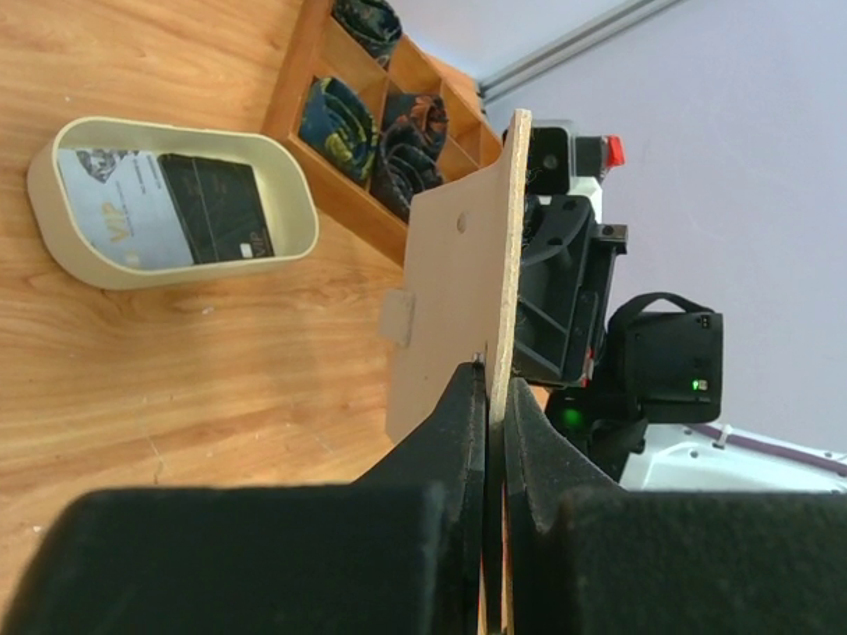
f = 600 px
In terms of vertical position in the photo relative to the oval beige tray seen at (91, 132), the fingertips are further down.
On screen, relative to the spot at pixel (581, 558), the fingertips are higher.
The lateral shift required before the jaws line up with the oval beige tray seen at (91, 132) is 26cm left.
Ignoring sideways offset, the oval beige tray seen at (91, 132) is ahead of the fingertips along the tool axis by 24cm.
